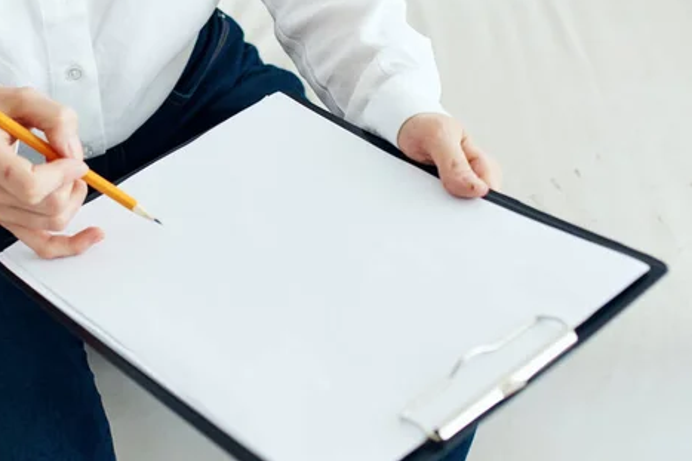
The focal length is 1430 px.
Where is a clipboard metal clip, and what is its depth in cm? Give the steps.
Location: (492, 393)
Endpoints: (415, 426), (571, 328)
Size in the image = √((571 - 415)² + (426 - 328)²) = 184 px
True size ≈ 9.3 cm
Depth = focal length · true size / size in the image = 1430 · 9.3 / 184 = 72.3 cm
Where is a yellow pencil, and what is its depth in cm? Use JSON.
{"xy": [5, 120], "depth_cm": 77.9}
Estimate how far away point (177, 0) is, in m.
0.987
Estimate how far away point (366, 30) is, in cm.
97.2
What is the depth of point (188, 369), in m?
0.750
